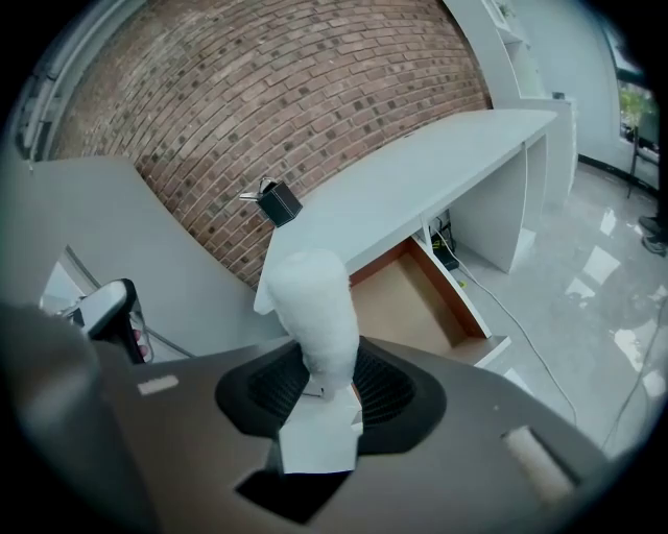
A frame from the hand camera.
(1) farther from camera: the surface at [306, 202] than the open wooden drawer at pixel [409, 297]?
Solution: Yes.
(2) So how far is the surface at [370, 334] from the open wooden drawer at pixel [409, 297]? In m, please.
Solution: Around 0.143m.
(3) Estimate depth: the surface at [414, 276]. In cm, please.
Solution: Around 40.3cm.
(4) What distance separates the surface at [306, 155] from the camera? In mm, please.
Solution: Around 628mm.
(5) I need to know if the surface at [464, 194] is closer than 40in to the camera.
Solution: Yes.
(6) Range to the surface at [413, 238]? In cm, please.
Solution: Around 33.8cm.
